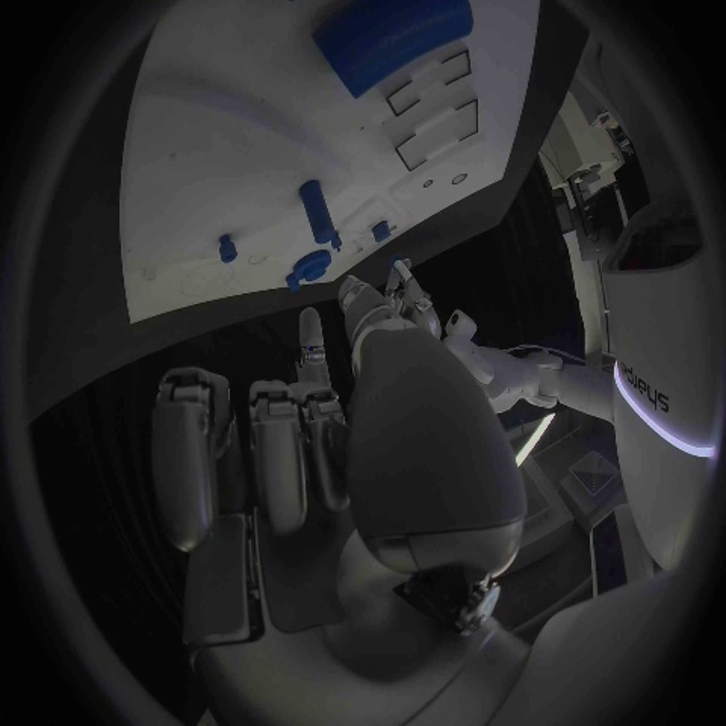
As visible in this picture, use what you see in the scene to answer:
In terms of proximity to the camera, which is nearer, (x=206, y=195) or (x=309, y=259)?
(x=206, y=195)

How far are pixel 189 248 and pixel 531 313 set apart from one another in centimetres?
155.0

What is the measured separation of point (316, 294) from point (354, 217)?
0.310m

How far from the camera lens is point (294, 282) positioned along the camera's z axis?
0.998 feet

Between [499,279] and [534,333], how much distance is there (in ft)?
1.210

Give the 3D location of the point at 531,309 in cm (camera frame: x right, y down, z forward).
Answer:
(111.8, -27.2, 101.2)

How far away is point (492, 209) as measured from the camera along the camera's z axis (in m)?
0.377

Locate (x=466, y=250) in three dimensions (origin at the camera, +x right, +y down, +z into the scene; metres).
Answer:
(0.742, -0.614, 1.198)

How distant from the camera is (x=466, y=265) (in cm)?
121.4

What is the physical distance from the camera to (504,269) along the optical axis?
1081mm

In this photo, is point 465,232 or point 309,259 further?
point 465,232

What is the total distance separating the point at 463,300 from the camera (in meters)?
1.248

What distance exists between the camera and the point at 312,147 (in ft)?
0.324

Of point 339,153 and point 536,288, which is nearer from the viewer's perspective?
point 339,153

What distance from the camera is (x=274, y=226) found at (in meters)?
0.152

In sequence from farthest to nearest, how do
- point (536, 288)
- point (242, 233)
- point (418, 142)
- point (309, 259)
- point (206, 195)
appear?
point (536, 288), point (309, 259), point (242, 233), point (418, 142), point (206, 195)

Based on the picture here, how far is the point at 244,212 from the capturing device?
0.383 ft

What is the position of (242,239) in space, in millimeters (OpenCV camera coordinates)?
(-98, -83, 144)

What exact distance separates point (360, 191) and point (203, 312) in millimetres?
262

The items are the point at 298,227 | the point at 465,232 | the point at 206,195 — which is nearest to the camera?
the point at 206,195

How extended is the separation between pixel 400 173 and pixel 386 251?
26.4 centimetres

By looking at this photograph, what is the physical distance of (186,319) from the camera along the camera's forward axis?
0.238 metres

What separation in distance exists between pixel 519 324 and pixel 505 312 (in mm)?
112
